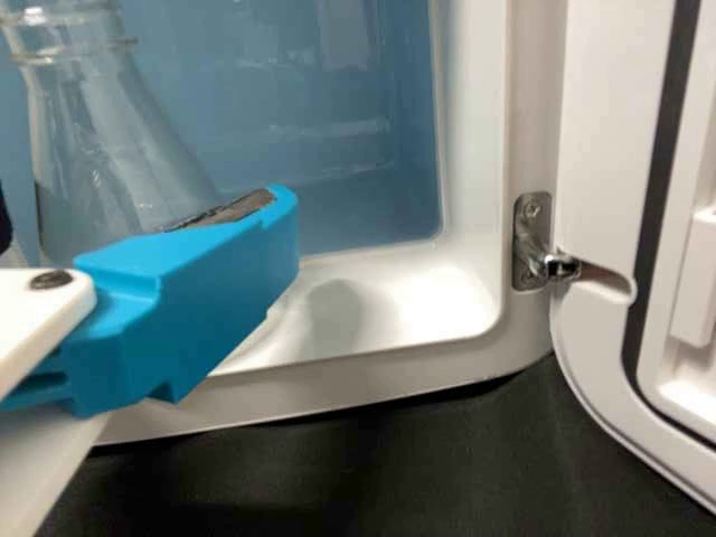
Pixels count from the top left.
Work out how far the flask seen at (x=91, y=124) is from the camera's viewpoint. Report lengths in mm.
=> 154 mm.
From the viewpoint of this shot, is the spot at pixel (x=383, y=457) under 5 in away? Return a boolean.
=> False
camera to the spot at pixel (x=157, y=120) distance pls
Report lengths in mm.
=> The depth is 166 mm.
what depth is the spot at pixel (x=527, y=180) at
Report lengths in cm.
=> 15.2 cm.
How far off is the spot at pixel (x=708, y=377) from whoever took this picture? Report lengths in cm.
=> About 12.4 cm from the camera.
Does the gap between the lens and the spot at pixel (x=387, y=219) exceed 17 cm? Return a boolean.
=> True
